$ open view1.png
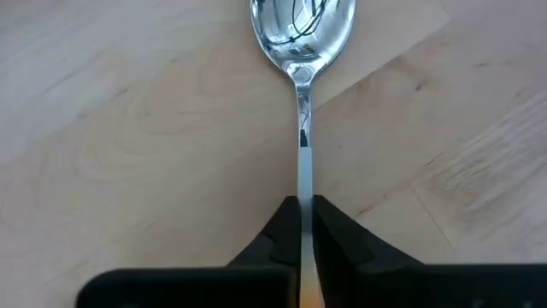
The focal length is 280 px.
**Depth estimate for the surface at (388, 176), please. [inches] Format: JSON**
{"result_in": 4.1}

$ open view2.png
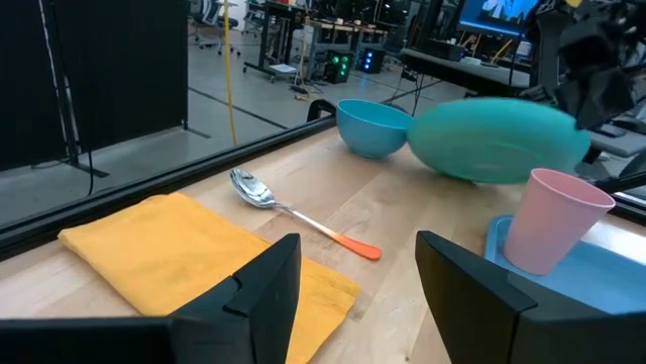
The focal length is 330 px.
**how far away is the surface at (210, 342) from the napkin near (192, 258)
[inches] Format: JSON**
{"result_in": 10.6}

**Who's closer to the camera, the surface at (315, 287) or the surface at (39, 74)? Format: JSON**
{"result": "surface at (315, 287)"}

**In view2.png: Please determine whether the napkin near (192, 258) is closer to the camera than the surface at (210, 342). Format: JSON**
{"result": false}

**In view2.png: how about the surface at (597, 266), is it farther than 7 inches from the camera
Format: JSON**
{"result": true}

